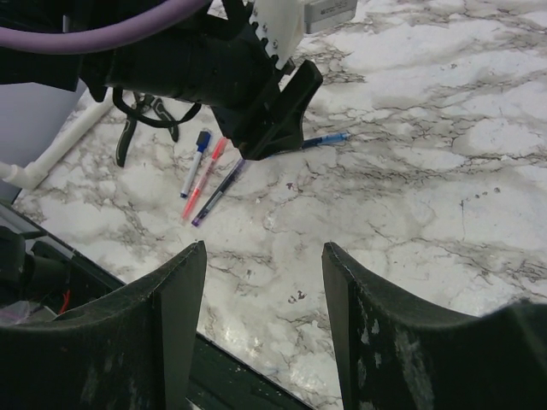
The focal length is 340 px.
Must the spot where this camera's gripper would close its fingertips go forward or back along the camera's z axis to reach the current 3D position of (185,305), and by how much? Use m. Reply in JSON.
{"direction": "back", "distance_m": 0.034}

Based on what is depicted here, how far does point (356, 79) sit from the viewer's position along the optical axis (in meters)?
0.445

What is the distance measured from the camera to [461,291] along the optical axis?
1.041 feet

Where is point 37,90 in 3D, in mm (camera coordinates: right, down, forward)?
(-466, -227, 645)

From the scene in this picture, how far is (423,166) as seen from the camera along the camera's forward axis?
1.221 ft

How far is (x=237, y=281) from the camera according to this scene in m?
0.405

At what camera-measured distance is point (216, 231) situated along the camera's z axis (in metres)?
0.441

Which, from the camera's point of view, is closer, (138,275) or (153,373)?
(153,373)

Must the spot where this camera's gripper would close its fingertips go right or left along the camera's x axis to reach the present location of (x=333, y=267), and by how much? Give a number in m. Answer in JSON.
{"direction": "right", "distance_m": 0.026}

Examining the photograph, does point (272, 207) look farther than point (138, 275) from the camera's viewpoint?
No

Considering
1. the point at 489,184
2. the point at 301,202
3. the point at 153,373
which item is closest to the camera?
the point at 153,373

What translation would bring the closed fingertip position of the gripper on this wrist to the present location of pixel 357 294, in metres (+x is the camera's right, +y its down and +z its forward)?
(0.027, 0.003, -0.062)

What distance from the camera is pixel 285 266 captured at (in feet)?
1.278

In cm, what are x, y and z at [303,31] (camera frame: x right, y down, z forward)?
(1.9, -12.3, 23.3)

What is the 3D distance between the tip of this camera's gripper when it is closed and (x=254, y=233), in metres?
0.271

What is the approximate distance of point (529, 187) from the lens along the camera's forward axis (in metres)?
0.327

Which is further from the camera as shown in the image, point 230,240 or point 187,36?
point 230,240

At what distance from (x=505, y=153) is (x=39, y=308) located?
26.23 inches

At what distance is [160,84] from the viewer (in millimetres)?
224

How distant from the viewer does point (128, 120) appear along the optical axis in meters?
0.571

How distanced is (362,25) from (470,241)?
0.334 metres

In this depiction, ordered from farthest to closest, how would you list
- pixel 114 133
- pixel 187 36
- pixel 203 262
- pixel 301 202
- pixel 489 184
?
pixel 114 133, pixel 301 202, pixel 489 184, pixel 187 36, pixel 203 262

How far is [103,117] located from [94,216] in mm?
200

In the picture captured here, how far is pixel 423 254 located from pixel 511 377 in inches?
13.14

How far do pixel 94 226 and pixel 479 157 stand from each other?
1.773ft

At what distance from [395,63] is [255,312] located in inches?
14.12

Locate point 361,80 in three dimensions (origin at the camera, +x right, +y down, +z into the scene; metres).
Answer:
(0.112, -0.168, 0.441)
